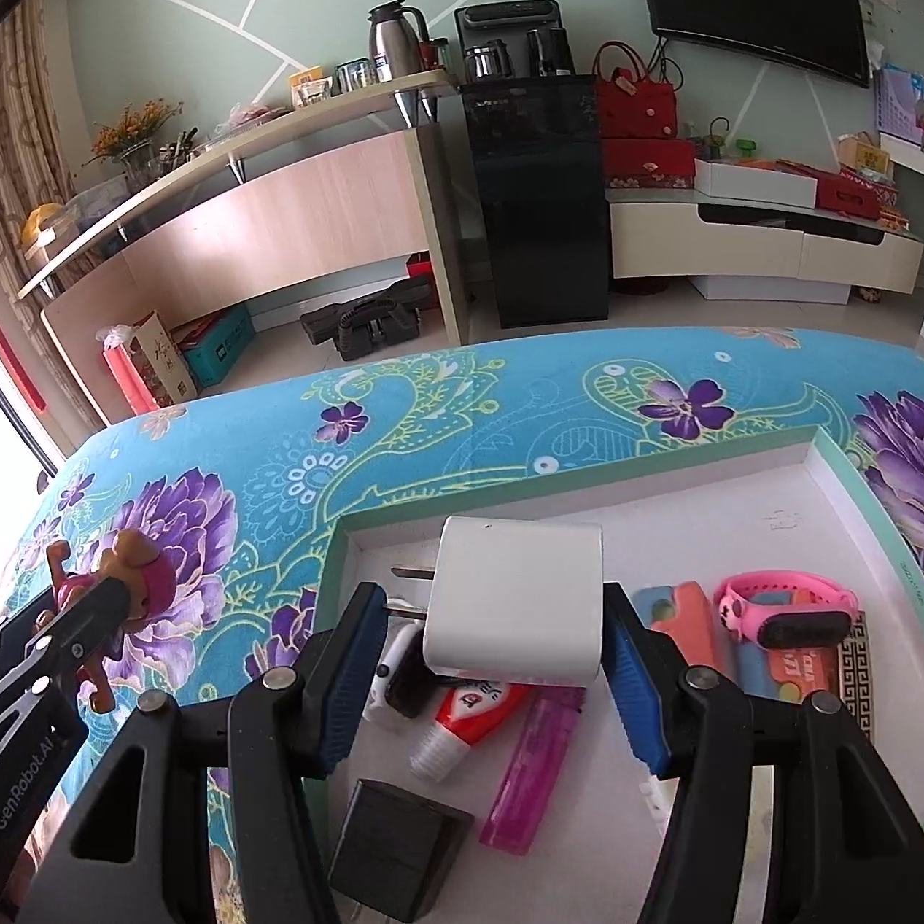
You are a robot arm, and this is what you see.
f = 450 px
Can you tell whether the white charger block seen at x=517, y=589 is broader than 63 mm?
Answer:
no
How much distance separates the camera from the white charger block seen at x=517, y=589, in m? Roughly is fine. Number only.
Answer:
0.10
